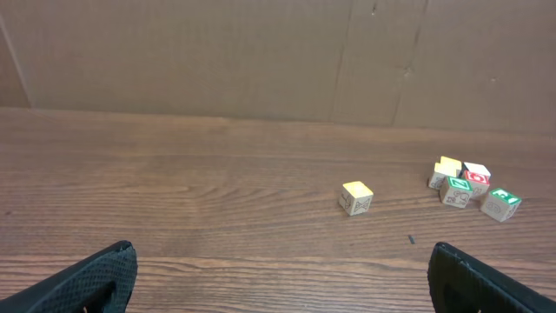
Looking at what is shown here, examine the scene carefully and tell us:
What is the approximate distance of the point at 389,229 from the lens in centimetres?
35.5

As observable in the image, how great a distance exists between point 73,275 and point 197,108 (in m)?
0.582

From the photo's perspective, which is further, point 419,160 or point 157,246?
point 419,160

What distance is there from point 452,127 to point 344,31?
34.9 centimetres

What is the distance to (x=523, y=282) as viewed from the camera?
300 millimetres

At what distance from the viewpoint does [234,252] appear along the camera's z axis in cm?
30.6

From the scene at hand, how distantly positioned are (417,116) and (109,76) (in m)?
0.675

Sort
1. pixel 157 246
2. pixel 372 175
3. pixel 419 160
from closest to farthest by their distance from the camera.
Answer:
pixel 157 246
pixel 372 175
pixel 419 160

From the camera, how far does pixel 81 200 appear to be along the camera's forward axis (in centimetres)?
35.6

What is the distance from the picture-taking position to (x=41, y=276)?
263 millimetres

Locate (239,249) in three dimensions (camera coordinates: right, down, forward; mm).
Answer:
(-45, 101, 310)

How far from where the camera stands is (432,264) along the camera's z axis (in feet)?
0.300

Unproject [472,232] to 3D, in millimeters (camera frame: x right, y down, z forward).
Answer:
(247, 97, 360)

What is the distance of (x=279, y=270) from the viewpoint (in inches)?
11.44

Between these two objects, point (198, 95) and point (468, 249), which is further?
point (198, 95)

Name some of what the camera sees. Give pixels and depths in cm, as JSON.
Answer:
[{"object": "cardboard wall", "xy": [261, 52], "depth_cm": 56.4}]

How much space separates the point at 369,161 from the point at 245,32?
33.9cm

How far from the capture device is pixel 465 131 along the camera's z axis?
651mm
